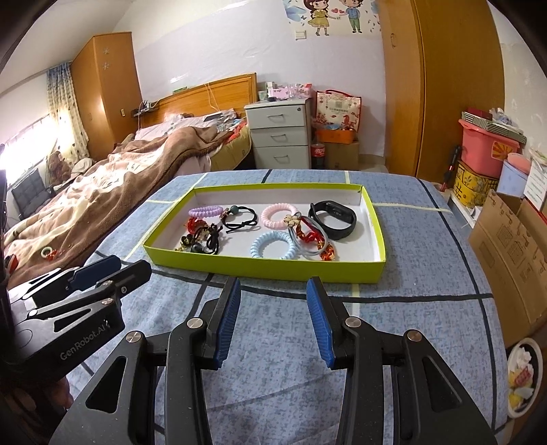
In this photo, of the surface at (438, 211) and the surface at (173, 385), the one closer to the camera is the surface at (173, 385).
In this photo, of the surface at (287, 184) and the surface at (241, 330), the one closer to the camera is the surface at (241, 330).
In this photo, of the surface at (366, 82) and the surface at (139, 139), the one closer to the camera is the surface at (366, 82).
